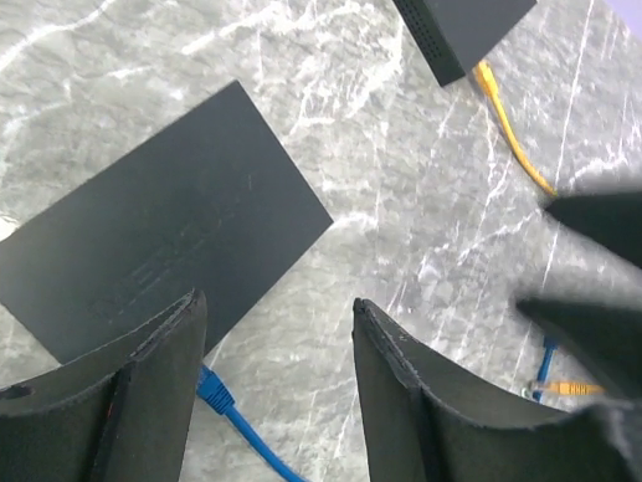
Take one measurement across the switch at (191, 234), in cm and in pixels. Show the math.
Physical size ≈ 15.6 cm
Opposite edges: (39, 340), (293, 165)
Apparent size = sqrt((293 - 39)^2 + (340 - 165)^2) = 308 px
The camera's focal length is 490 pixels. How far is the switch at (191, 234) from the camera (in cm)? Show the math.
Depth = focal length * physical size / apparent size = 490 * 15.6 / 308 = 24.8 cm
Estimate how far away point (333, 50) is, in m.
0.341
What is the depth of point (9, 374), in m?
0.214
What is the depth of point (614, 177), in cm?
57.2
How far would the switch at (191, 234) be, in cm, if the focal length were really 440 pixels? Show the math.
Depth = focal length * physical size / apparent size = 440 * 15.6 / 308 = 22.3 cm
